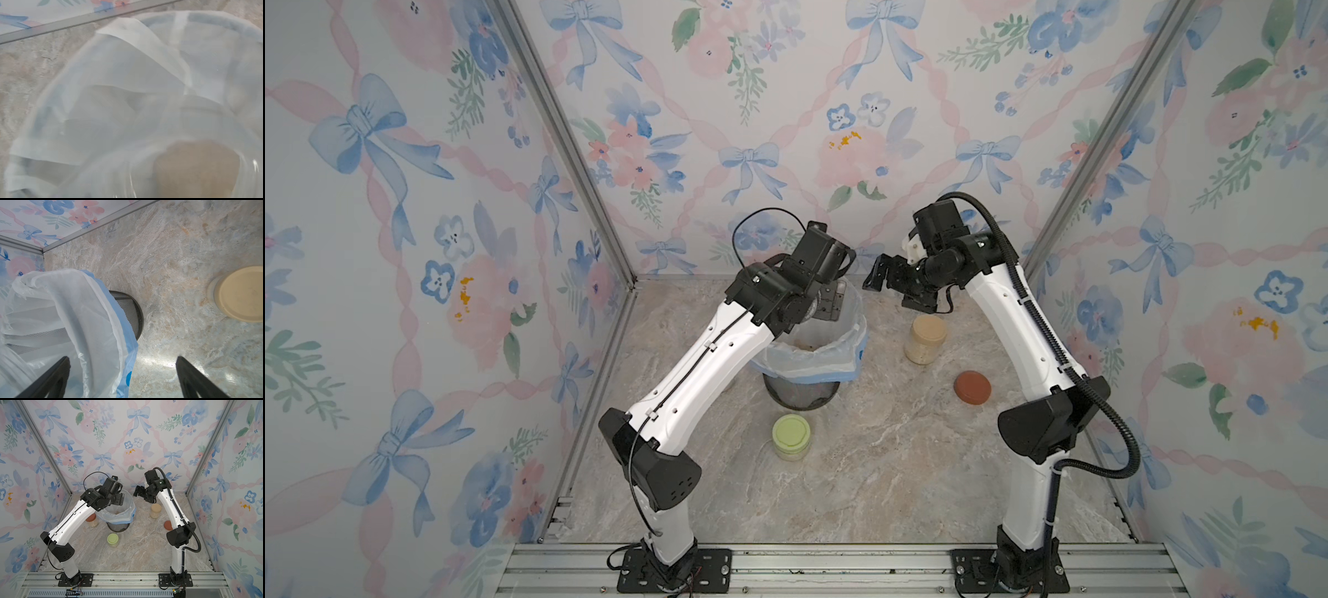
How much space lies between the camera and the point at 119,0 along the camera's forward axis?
1.812 feet

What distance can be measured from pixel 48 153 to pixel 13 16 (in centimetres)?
50.0

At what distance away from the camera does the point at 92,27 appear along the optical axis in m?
0.554

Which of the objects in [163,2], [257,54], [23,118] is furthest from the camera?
[23,118]

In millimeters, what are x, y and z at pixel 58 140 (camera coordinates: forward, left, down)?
(201, 52, 28)

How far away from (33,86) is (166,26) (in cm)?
43.6

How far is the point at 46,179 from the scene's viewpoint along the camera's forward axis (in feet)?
0.649

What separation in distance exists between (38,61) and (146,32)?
0.434 meters

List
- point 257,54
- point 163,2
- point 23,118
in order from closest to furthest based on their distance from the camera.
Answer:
1. point 257,54
2. point 163,2
3. point 23,118

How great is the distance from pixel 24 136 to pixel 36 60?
0.413 meters

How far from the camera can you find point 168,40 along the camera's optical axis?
20.2 cm

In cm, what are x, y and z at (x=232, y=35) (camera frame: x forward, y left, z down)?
(18.1, -8.7, -5.0)

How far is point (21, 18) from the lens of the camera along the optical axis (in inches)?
23.77

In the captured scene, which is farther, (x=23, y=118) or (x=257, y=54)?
(x=23, y=118)

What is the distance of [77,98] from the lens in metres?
0.207

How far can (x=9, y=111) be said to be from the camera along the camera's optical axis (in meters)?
0.561

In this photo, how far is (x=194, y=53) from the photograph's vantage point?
21.1 cm

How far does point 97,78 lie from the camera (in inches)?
8.34

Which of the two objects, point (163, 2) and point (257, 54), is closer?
point (257, 54)

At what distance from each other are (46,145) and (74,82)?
4.8cm

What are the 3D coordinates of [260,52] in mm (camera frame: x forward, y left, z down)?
(171, -107, -35)

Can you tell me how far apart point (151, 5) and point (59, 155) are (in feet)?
1.361
